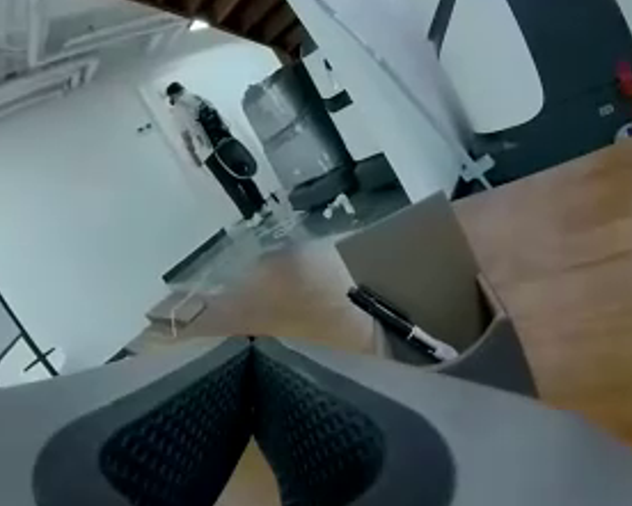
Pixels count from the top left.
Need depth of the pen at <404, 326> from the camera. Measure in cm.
Somewhere near 24.3 cm.

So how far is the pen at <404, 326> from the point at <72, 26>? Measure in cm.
roughly 331.4 cm

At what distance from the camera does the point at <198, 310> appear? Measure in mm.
Roughly 2391 mm.

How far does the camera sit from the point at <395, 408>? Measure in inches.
The point at <395, 408> sits about 3.2 in away.

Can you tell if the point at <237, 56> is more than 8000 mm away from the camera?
No

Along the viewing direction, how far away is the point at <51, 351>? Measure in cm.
Maybe 223.7 cm.

